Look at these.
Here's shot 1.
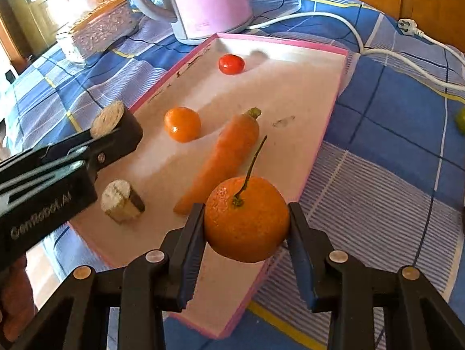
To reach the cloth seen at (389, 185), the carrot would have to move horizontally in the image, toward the right.
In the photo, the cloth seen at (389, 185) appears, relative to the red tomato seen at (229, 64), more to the right.
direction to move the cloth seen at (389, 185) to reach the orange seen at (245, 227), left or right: left
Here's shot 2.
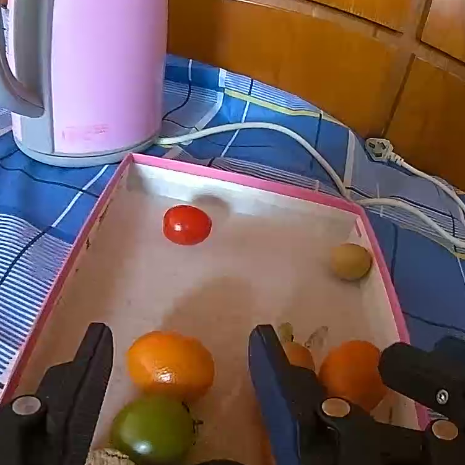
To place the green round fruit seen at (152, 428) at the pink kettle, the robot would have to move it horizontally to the left in the image.
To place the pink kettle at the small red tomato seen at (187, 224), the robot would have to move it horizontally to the right in the image.
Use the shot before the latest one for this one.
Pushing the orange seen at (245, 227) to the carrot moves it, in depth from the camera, farther
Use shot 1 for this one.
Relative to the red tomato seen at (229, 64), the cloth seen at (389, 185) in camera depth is closer.
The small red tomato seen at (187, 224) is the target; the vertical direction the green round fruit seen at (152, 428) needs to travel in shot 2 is up.
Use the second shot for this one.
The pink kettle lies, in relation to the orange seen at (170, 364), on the left side of it in the image.
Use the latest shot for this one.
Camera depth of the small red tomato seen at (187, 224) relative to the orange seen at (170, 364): farther.
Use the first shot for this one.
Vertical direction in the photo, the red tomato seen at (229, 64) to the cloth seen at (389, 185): down.
